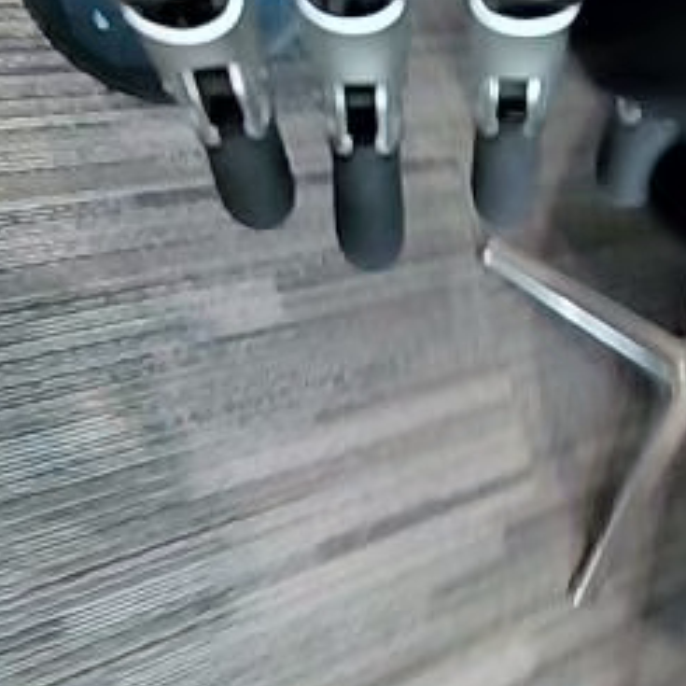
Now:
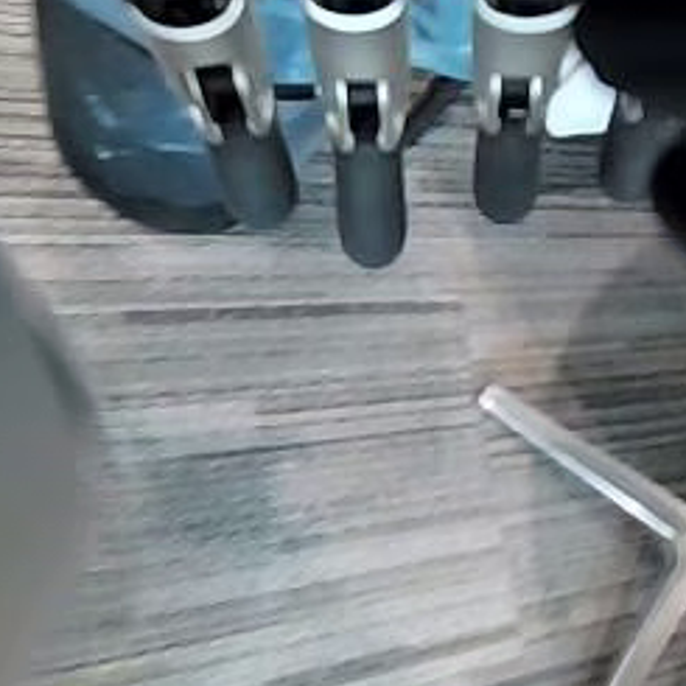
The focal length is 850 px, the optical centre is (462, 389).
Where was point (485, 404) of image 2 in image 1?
[487, 259]
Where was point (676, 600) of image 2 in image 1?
[669, 435]
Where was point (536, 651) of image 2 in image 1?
[548, 489]
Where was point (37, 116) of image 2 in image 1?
out of view
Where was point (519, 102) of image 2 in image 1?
on the gripper
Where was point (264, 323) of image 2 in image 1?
hidden
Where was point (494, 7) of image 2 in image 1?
on the gripper
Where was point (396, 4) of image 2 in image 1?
on the gripper
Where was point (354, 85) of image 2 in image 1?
on the gripper
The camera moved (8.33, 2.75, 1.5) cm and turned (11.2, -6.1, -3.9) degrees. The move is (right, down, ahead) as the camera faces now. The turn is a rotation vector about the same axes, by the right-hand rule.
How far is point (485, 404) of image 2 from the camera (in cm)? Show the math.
Match in image 1: (487, 259)
Lens distortion: small
Corrected for the turn = (487, 259) rotated by (-11.2, 6.1, 3.9) degrees = (581, 431)
Shift in x = 581 - 485 = 96 px
Pixels from centre = 581 - 462 = 119 px
Depth = (focal length × move right - pixels from centre × move ahead) / shift = (850 × 8.33 - 119 × 1.5) / 96 = (7080.5 - 178.5) / 96 = 6902 / 96 = 71.9 cm
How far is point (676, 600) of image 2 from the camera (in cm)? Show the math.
Match in image 1: (669, 435)
Lens distortion: small
Corrected for the turn = (669, 435) rotated by (-11.2, 6.1, 3.9) degrees = (767, 628)
Shift in x = 767 - 676 = 91 px
Pixels from centre = 767 - 462 = 305 px
Depth = (focal length × move right - pixels from centre × move ahead) / shift = (850 × 8.33 - 305 × 1.5) / 91 = (7080.5 - 457.5) / 91 = 6623 / 91 = 72.8 cm
